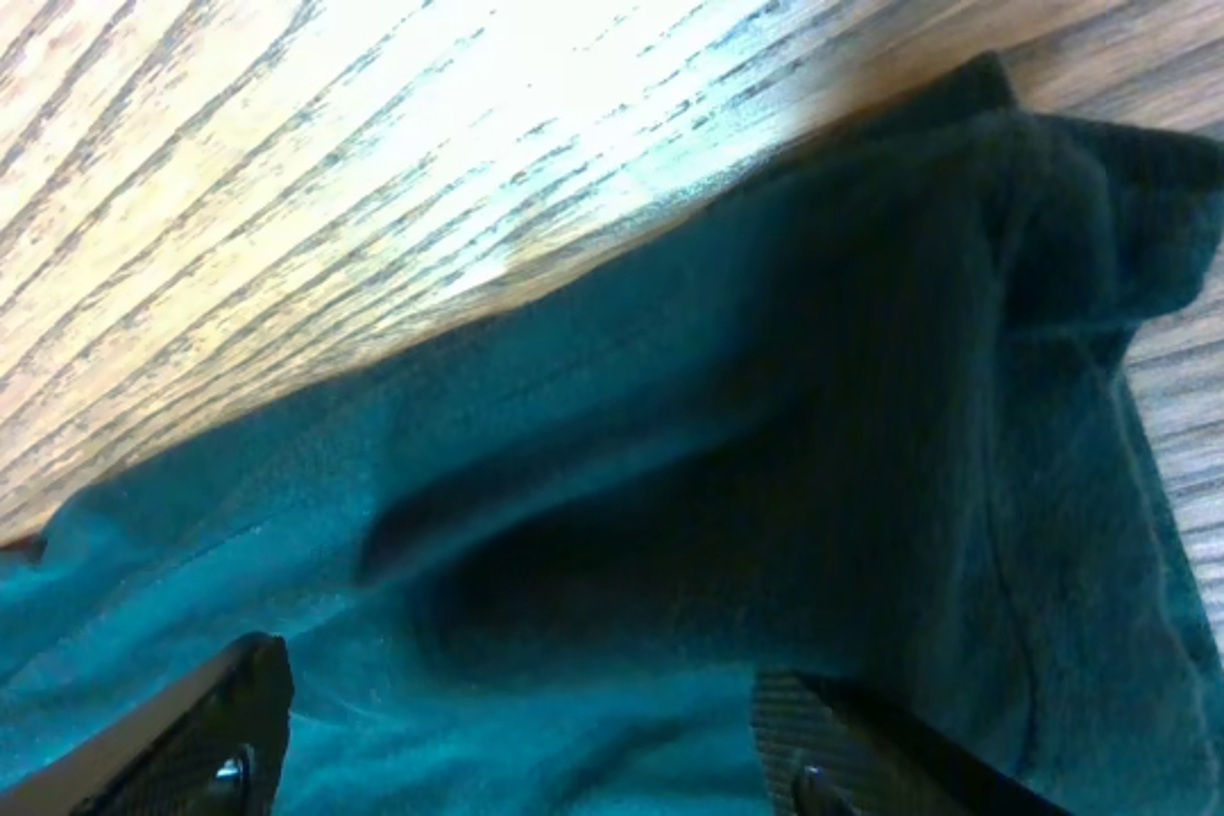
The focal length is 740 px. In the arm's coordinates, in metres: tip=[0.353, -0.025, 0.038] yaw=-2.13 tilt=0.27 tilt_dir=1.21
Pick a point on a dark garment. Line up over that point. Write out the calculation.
Dark garment: pixel (776, 456)
Spot straight below the gripper: (578, 507)
Error right in the picture: about 0.031 m
Error up in the picture: about 0.017 m
Picture right, in the arm's axes = (cos(yaw), sin(yaw)) = (cos(-2.13), sin(-2.13)) = (-0.531, -0.848)
Picture up, in the arm's axes = (-sin(yaw), cos(yaw)) = (0.848, -0.531)
Move = error right * picture right + error up * picture up = 0.031 * (-0.531, -0.848) + 0.017 * (0.848, -0.531) = (-0.002, -0.035) m
Target = tip + move = (0.353, -0.025) + (-0.002, -0.035) = (0.351, -0.060) m
Length of the move = sqrt((-0.002)^2 + (-0.035)^2) = 0.035 m
Already lined up (within 0.02 m)? 0.035 >= 0.02, so no
